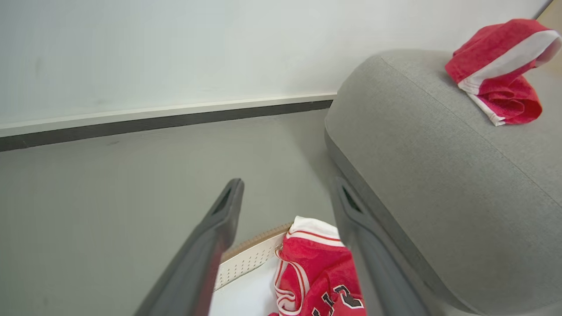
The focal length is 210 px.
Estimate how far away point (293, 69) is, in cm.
66.9
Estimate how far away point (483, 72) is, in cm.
34.5
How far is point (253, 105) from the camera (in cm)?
69.0
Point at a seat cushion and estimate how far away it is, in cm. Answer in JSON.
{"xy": [461, 174], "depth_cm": 34.3}
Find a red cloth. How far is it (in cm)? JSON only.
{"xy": [512, 46], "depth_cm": 30.9}
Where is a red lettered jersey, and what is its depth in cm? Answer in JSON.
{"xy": [317, 283], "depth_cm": 34.3}
